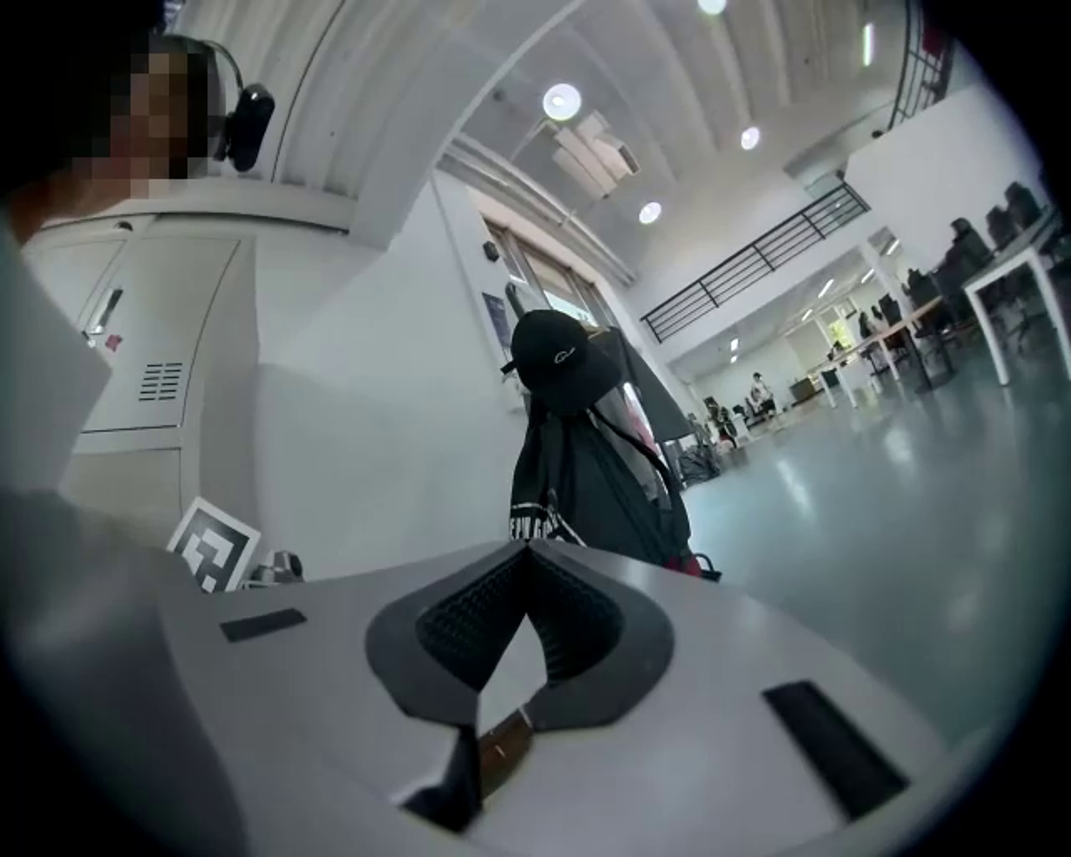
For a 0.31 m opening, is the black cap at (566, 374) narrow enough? Yes
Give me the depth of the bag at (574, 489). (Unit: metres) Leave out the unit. 0.405
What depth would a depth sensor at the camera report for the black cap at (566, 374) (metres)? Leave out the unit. 0.486
